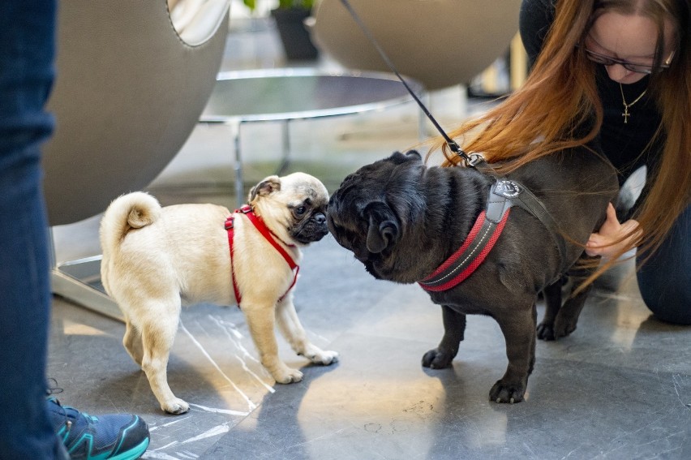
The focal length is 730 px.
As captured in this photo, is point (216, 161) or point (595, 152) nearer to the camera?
point (595, 152)

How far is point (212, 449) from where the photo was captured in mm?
1642

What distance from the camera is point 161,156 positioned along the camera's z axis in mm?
2457

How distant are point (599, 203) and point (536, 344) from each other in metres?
0.48

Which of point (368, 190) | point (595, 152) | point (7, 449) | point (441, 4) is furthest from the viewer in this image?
point (441, 4)

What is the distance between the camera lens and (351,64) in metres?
4.35

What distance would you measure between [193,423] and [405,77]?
2.48 metres

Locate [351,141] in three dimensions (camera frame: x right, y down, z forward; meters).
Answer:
(0.04, -0.55, 4.58)

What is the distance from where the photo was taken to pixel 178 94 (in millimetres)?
2344

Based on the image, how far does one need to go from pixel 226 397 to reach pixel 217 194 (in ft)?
6.15

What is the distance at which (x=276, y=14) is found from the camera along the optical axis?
705 cm

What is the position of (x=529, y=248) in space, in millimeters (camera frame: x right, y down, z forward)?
(418, 42, 1661)

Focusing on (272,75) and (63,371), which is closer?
(63,371)

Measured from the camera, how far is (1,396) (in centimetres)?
98

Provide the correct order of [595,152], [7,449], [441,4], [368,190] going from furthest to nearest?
[441,4] → [595,152] → [368,190] → [7,449]

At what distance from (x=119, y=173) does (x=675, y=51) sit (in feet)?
5.29

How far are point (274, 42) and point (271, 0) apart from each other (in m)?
0.50

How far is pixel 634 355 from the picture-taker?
199 cm

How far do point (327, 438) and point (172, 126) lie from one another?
1218 mm

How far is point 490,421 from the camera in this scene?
1.70 meters

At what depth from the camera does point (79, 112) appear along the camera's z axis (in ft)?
6.82

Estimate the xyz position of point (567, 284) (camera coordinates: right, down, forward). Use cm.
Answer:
(75, 18, 247)

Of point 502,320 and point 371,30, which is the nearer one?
point 502,320
